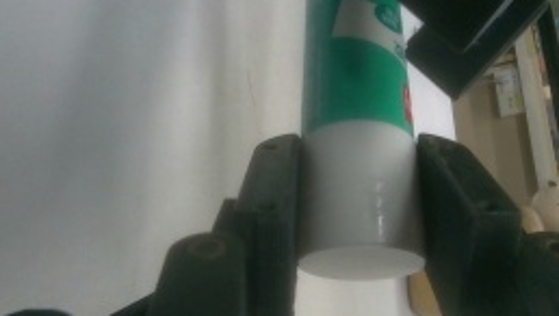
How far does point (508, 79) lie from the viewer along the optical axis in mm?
1497

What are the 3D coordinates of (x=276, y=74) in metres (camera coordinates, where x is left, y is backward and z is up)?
(0.001, -0.197, 0.035)

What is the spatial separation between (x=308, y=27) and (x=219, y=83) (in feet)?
0.236

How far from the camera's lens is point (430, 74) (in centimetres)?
14.3

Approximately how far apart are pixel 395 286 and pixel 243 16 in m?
0.181

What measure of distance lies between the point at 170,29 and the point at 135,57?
0.019 m

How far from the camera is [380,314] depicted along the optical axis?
25.1cm

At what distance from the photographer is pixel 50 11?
0.113 m

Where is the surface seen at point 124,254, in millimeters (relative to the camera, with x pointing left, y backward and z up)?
(38, -119, -23)

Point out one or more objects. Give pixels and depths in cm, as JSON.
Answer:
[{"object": "glue stick", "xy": [356, 53], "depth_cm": 8.5}]

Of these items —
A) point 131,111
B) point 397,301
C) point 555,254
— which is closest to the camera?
point 555,254

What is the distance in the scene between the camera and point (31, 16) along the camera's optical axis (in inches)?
4.26

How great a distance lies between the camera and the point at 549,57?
1.190 meters

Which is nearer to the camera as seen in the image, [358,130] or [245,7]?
[358,130]

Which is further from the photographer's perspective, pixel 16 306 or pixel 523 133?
pixel 523 133

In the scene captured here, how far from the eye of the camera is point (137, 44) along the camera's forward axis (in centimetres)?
13.4

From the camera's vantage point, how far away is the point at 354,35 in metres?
0.087

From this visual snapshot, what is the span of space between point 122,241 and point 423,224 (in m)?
0.076
